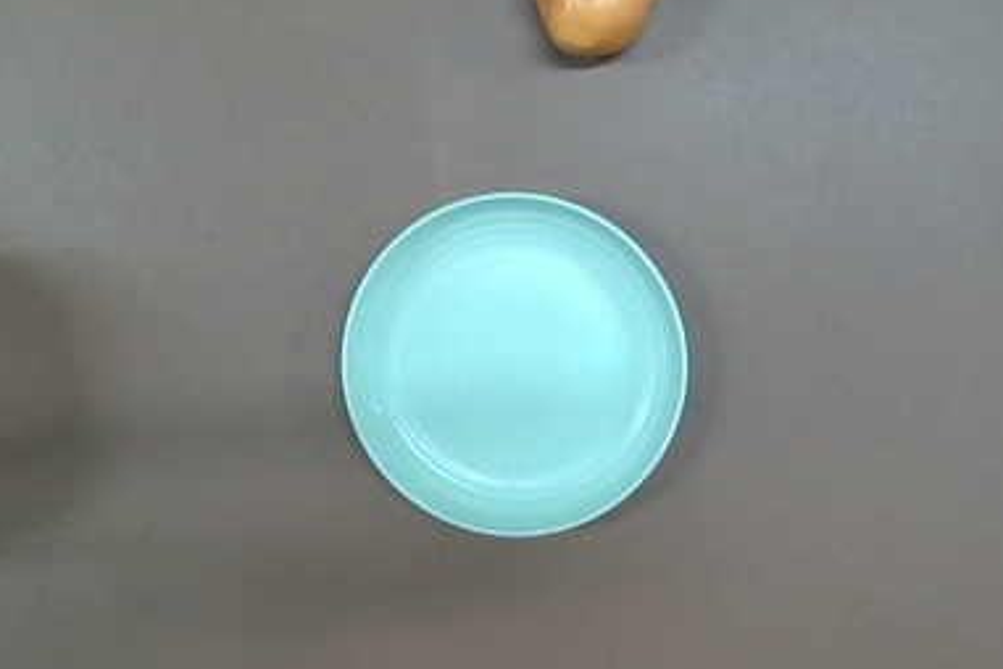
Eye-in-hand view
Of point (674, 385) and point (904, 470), point (904, 470) is lower.
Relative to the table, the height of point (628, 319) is 0.6 in.
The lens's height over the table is 23.5 in.
